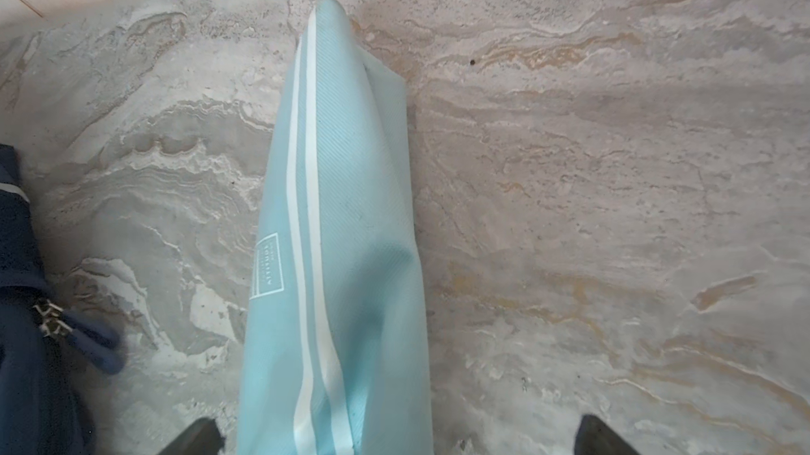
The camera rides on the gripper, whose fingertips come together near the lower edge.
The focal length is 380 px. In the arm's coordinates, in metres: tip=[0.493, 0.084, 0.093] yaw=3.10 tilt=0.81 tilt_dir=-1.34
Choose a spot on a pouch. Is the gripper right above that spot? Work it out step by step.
Pouch: pixel (342, 271)
Where the gripper would land: (439, 399)
Offset right in the picture ≈ -0.023 m
Offset up in the picture ≈ 0.043 m
Picture right, in the arm's axes = (cos(yaw), sin(yaw)) = (cos(3.10), sin(3.10)) = (-0.999, 0.042)
Picture up, in the arm's axes = (-sin(yaw), cos(yaw)) = (-0.042, -0.999)
Move = offset right * picture right + offset up * picture up = -0.023 * (-0.999, 0.042) + 0.043 * (-0.042, -0.999) = (0.021, -0.044) m
Goal = tip + move = (0.493, 0.084) + (0.021, -0.044) = (0.514, 0.040) m
Distance to move = sqrt(0.021^2 + (-0.044)^2) = 0.049 m
Lined up (within 0.02 m)? 0.049 >= 0.02, so no
